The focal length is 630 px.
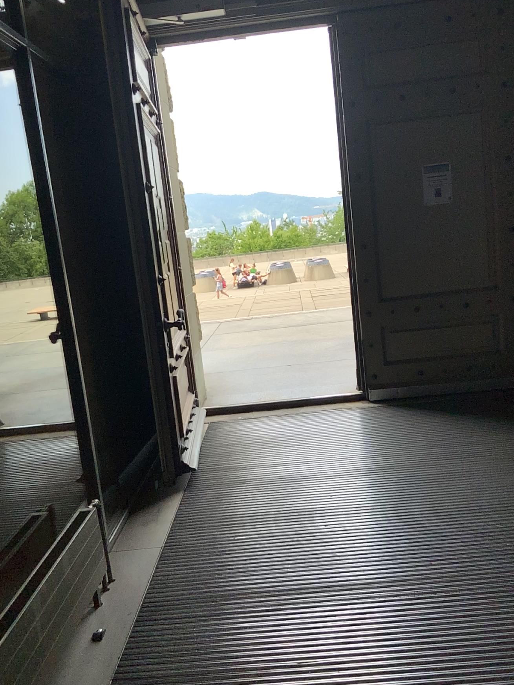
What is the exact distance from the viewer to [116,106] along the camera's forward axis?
3388 mm

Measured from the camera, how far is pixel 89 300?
4.00 m

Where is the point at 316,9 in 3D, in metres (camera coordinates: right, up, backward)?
(0.42, 2.35, -4.39)

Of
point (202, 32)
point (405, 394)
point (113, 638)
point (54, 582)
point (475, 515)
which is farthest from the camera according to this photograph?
point (405, 394)

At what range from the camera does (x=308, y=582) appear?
8.48 feet

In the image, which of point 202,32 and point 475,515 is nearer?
point 475,515

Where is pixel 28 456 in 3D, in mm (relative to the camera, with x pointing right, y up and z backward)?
(-1344, -668, -3696)

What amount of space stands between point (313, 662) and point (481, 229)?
11.7ft

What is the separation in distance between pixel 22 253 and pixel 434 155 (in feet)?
9.88

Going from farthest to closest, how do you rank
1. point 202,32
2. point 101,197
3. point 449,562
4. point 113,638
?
point 202,32 → point 101,197 → point 449,562 → point 113,638

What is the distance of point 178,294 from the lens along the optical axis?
4876 millimetres

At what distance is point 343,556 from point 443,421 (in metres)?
1.87

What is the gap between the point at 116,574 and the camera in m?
2.80

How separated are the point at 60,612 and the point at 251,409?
292 cm

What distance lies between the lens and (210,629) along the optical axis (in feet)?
7.68

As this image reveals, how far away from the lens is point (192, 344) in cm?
494

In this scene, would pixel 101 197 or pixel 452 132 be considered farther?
pixel 452 132

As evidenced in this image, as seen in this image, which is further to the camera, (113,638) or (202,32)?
(202,32)

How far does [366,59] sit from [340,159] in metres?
0.73

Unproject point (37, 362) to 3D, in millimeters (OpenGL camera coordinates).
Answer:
(-1262, -112, -3604)

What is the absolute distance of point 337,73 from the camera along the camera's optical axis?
4.66m

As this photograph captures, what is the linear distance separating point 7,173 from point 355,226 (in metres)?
2.47

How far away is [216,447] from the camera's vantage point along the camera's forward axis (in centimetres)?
429
